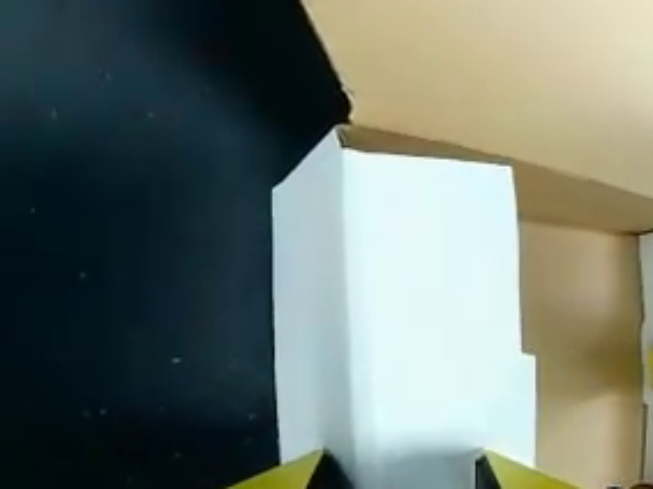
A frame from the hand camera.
Compute the depth difference, point (520, 141) minus point (409, 485). Point (520, 141) sits deeper in the scene than point (409, 485), by 0.03 m.
Please report the distance between the lens and point (134, 56). From the viewpoint of this photo, point (134, 56) is 0.12 m away.
Determine the distance from point (188, 310) to point (409, 485). As the crow flies, point (188, 310) to point (409, 485) is 0.07 m.
How much distance separates the camera from point (169, 21)? The distance between the lens and point (169, 21) is 0.13 m.
In this photo, does point (543, 245) lie less than 0.32 m from the point the shot was taken from? (Y/N) Y
From the camera, how far is point (358, 65)? The scene depth at point (358, 65) is 0.10 m.
how far away is point (188, 310) from the camera in this shot The scene depth at point (188, 310) is 0.12 m.
What's the straight distance from point (169, 21) over to point (520, 141)? The direct distance between point (169, 21) and point (520, 141) works out to 0.11 m.
